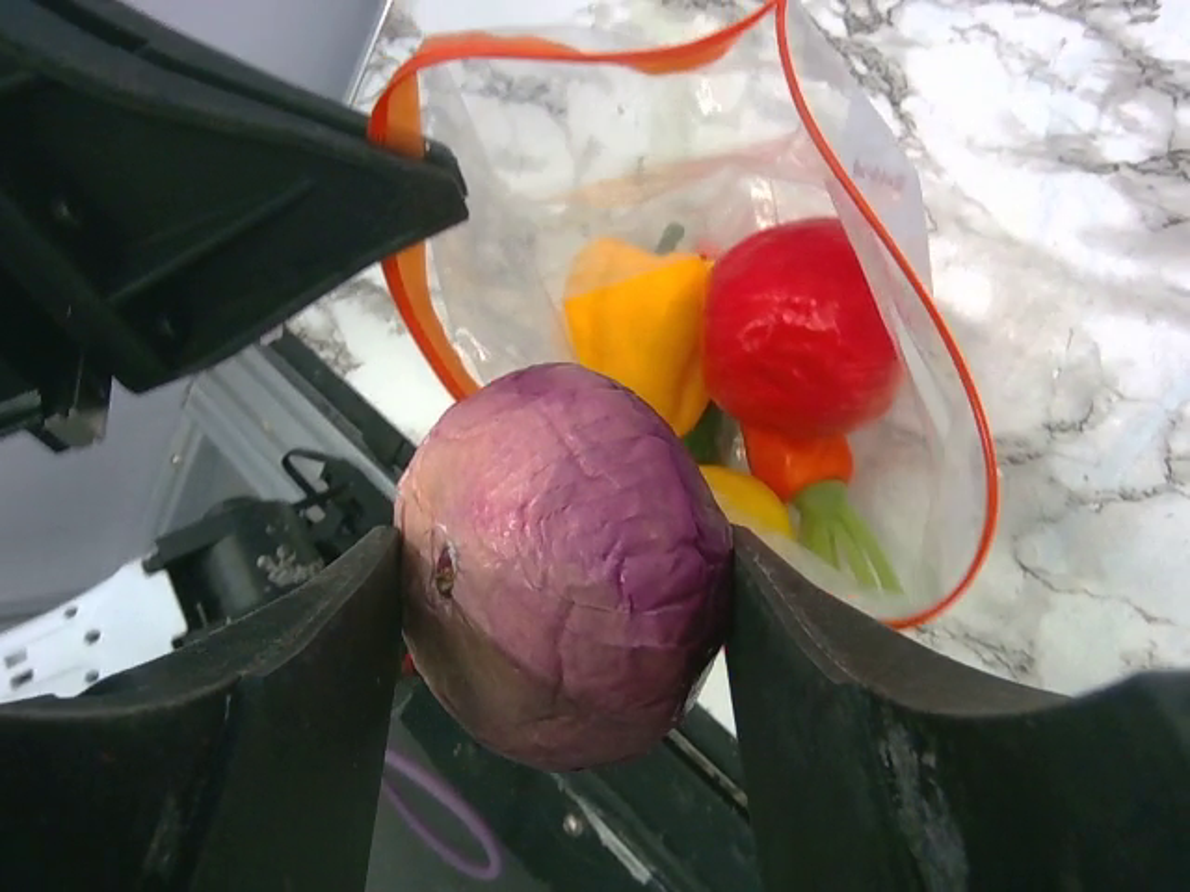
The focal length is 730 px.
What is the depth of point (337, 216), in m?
0.163
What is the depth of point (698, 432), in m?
0.325
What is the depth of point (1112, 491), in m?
0.280
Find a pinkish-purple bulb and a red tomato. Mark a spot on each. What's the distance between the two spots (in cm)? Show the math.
Pinkish-purple bulb: at (568, 534), depth: about 11.3 cm
Red tomato: at (804, 361), depth: about 23.4 cm
Offset across the image: about 8.2 cm
Depth offset = 23.4 - 11.3 = 12.1 cm
Straight-line distance = sqrt(offset across the image^2 + depth offset^2) = sqrt(8.2^2 + 12.1^2) = 14.6 cm
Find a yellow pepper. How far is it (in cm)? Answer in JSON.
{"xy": [634, 301], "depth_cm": 29.0}
